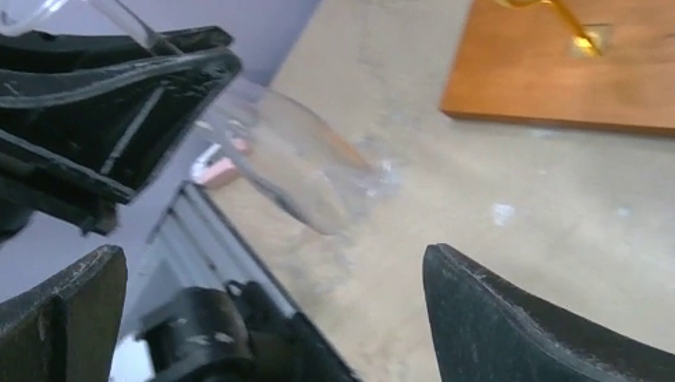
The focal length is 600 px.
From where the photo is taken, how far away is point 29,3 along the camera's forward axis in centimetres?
22.2

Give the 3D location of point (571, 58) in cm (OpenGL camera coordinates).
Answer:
(16.7, 9.5, -44.7)

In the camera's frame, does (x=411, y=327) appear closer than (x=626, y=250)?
No

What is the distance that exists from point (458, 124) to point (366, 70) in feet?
0.43

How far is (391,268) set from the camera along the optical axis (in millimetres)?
517

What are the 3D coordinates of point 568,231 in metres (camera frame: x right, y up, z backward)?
(0.160, -0.028, -0.433)

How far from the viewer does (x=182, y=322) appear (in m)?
0.45

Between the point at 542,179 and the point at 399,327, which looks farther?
the point at 399,327

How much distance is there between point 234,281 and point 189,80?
40.8cm

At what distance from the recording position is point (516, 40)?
47.9 cm

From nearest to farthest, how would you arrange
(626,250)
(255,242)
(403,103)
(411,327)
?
(626,250) → (411,327) → (403,103) → (255,242)

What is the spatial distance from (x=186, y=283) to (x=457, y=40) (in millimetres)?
400

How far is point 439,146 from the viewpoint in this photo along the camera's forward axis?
52.3cm

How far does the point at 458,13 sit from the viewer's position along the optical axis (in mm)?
550

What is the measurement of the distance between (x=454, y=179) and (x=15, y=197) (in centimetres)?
35.0

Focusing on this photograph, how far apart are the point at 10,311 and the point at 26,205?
0.17 metres

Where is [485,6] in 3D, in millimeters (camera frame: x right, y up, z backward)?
(121, 152, -506)

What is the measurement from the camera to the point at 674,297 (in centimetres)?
38.1

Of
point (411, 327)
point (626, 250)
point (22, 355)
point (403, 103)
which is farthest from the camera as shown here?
point (403, 103)

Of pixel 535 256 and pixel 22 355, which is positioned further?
pixel 535 256

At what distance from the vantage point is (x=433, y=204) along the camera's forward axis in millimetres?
509

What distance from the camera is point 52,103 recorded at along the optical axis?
22.9 centimetres

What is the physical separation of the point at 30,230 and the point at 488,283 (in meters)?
0.66
